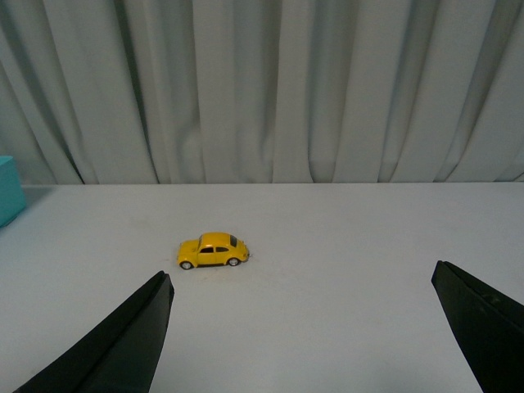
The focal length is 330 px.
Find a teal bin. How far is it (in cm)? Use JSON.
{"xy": [11, 196], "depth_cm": 58.8}
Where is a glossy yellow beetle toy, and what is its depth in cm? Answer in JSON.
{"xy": [215, 249], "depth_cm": 46.1}
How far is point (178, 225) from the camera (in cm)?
57.9
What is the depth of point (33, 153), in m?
0.642
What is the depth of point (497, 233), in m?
0.556
